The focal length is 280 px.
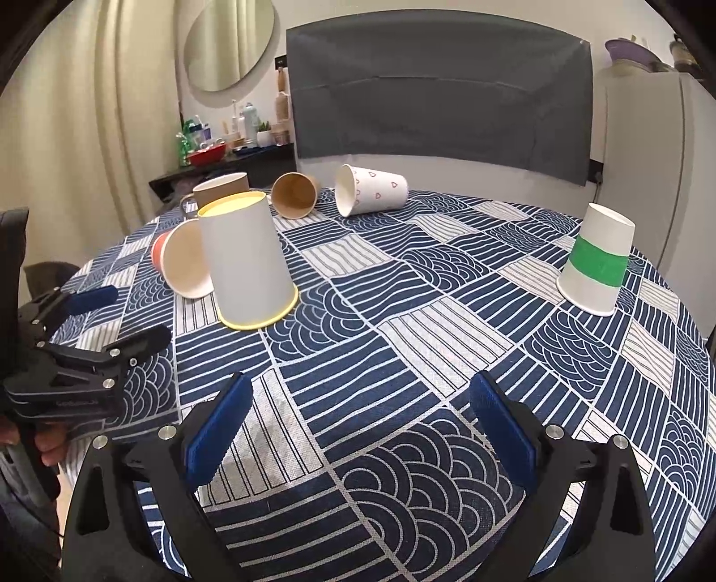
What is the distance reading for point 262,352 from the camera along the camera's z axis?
0.184 metres

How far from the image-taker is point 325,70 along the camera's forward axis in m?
0.784

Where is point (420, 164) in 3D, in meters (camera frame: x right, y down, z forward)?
(0.235, -0.493, 0.913)

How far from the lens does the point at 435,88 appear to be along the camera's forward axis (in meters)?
0.723

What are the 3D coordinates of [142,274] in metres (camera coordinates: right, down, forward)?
(-0.297, -0.032, 0.297)

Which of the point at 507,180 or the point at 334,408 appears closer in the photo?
the point at 334,408

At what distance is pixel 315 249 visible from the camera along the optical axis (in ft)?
1.008

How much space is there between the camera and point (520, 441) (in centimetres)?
6.4

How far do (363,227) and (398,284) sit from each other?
5.62 inches

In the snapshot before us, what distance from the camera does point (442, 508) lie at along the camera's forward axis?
0.314ft

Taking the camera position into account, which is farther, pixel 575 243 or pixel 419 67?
pixel 419 67

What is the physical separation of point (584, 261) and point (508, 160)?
82.6cm

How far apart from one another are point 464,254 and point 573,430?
0.696ft

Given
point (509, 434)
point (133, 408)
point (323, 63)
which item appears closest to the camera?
point (509, 434)

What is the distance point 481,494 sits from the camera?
0.098m

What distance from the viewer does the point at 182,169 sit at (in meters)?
0.986

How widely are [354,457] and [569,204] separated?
112.8 cm

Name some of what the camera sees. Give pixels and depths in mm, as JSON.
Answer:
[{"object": "orange-banded cup", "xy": [179, 260], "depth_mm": 220}]
